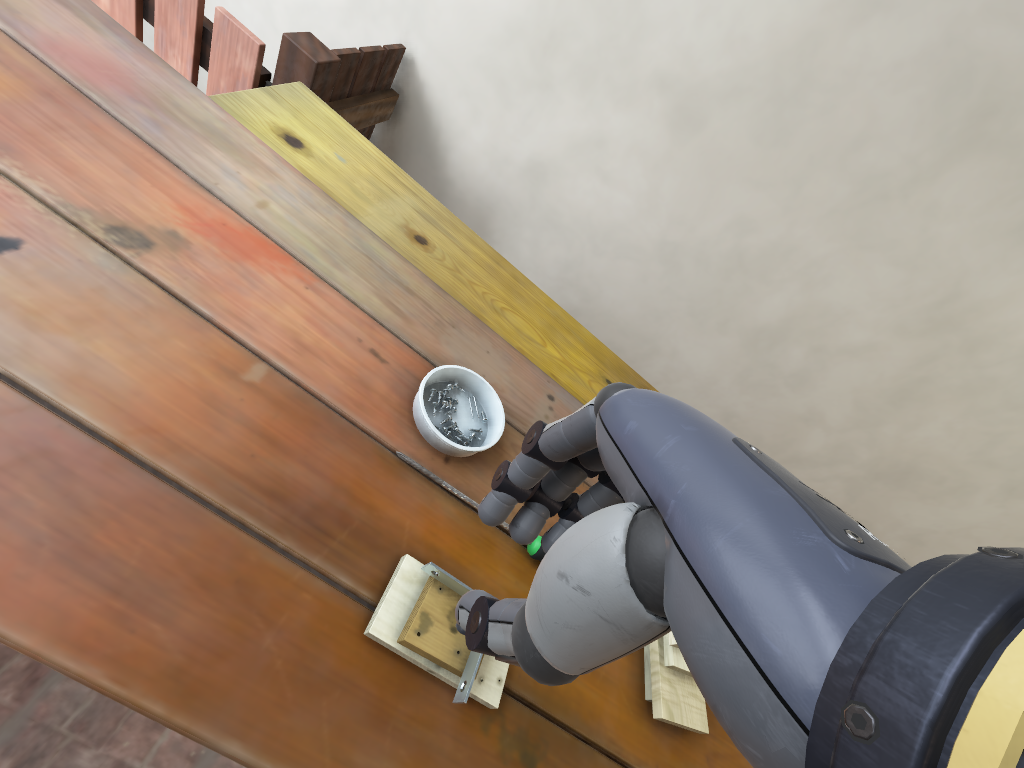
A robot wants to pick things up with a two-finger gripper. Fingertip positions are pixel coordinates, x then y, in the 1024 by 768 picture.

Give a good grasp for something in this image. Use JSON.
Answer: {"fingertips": [[403, 420], [465, 416]]}

